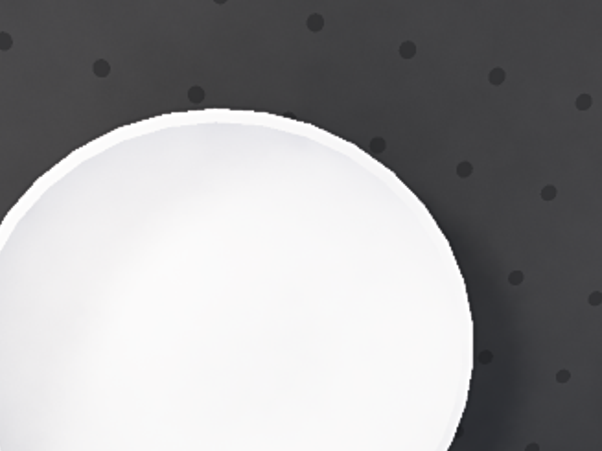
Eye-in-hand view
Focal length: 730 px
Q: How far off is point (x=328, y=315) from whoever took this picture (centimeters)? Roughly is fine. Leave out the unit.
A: 22
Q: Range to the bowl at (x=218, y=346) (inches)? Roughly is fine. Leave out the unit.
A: 9
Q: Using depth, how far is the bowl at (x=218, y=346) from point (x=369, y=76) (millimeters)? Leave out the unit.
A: 90
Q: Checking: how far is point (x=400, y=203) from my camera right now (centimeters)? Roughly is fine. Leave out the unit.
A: 19
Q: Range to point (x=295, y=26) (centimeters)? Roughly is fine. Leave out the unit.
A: 21
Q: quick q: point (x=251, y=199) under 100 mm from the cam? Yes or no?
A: No.
